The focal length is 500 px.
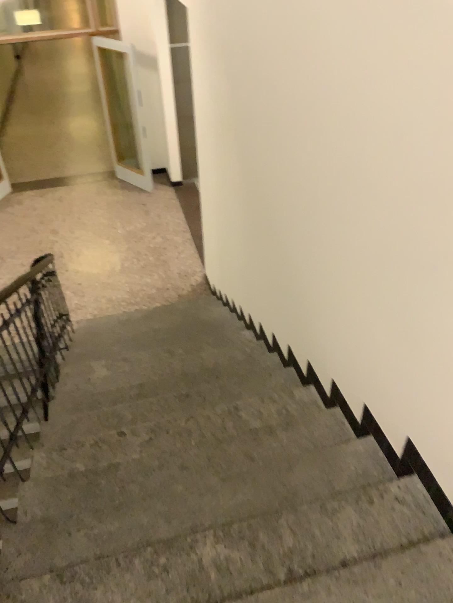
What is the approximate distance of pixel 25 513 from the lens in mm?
2121

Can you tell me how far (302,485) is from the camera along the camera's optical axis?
6.69 feet

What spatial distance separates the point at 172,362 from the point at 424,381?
2220mm

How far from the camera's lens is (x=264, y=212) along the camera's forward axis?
3336mm

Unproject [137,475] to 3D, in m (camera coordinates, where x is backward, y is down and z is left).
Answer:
(-2.25, 0.81, 0.40)

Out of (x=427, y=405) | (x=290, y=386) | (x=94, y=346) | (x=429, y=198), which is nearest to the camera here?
(x=429, y=198)

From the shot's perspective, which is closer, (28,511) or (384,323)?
(384,323)

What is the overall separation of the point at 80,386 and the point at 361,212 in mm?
2321

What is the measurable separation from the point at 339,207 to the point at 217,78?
6.88 feet

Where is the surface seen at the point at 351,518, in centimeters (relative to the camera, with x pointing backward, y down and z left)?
(-179, 79, -45)

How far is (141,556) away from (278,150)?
2.13 meters

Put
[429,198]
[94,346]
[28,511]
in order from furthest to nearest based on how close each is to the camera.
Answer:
[94,346]
[28,511]
[429,198]

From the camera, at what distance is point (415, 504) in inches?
71.2

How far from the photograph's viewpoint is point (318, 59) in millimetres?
2070

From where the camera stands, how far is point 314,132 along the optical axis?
2.30m

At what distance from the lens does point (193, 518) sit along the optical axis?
192cm

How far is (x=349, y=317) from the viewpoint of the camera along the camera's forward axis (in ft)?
7.59

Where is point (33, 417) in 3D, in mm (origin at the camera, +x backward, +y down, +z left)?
(-2928, 709, 1117)

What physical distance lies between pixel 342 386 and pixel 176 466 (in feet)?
3.02

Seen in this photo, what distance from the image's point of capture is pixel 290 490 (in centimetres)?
203

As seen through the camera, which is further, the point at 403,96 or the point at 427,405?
the point at 427,405

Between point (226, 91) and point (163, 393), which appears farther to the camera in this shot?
point (226, 91)

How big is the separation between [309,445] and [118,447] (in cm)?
96
